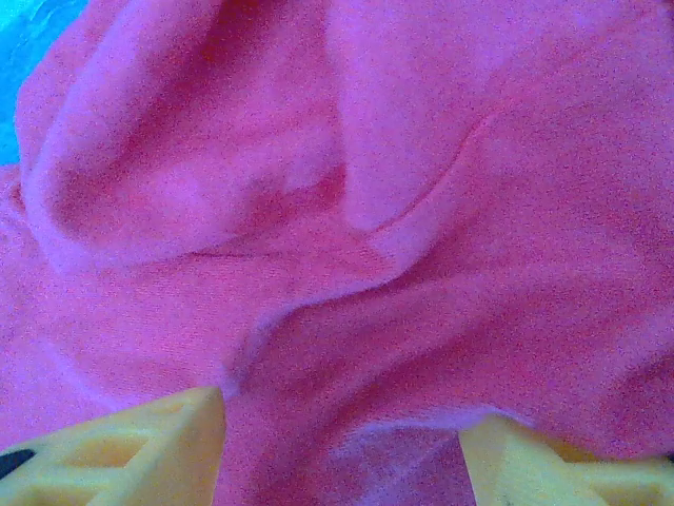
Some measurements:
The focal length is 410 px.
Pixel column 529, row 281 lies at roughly 0.09 m from the camera.
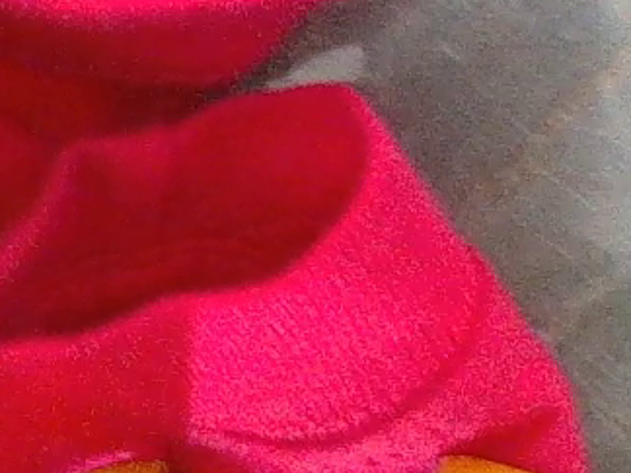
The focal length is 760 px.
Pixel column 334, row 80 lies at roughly 0.09 m from the camera.
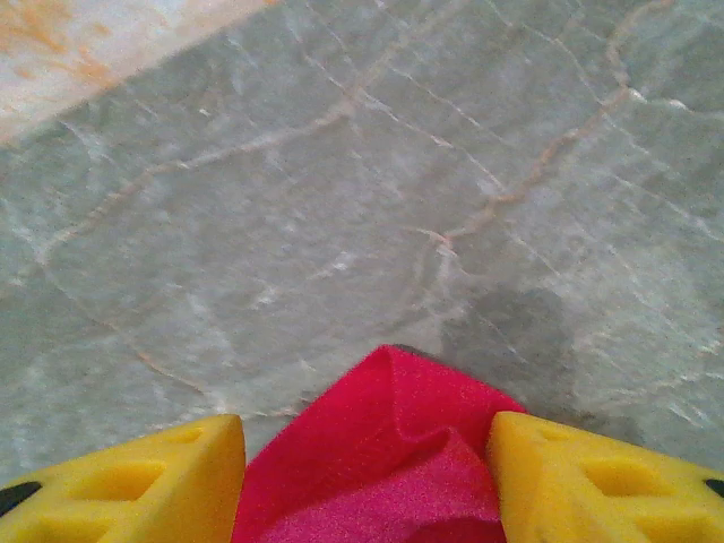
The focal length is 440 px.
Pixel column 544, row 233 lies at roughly 0.10 m from the camera.
